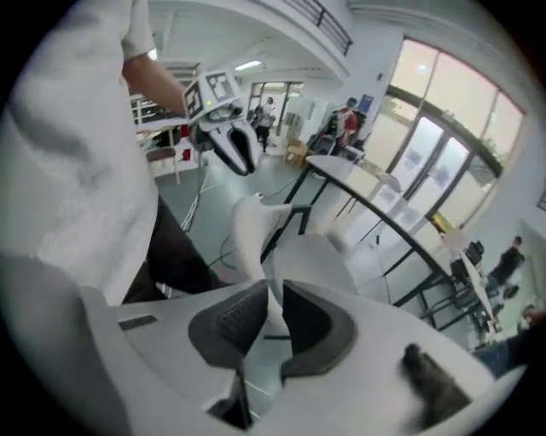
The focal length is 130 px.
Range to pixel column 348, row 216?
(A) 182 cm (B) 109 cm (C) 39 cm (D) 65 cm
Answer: (A)
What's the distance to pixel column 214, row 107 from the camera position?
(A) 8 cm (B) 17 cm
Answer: (B)
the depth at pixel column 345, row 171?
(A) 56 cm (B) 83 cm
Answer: (B)
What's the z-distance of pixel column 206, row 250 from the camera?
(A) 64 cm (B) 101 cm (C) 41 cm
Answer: (B)
